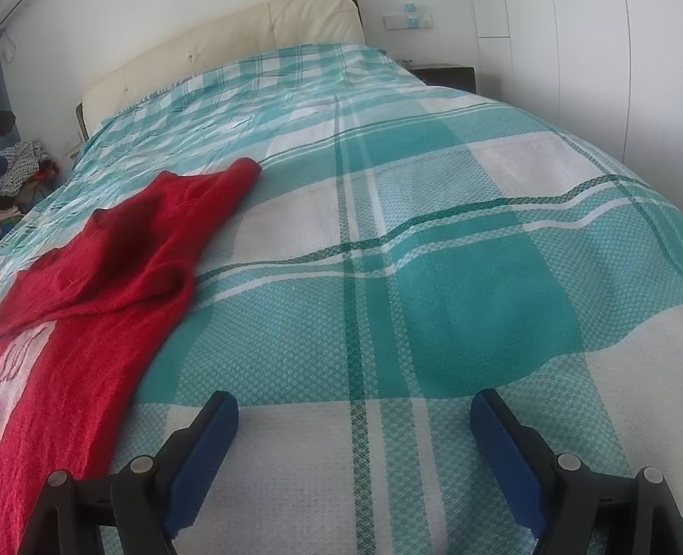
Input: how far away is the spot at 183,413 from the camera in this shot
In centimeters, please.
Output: 11.4 cm
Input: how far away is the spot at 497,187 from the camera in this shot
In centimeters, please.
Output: 17.3 cm
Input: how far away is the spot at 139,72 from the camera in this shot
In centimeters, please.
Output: 127.6 cm
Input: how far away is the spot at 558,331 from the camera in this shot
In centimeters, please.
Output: 10.3 cm
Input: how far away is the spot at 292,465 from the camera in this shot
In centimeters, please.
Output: 9.1 cm
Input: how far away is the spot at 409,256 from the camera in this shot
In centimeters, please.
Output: 15.8 cm
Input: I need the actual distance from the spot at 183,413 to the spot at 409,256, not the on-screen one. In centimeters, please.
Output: 12.4 cm
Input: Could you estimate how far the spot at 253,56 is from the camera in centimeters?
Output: 121.6 cm
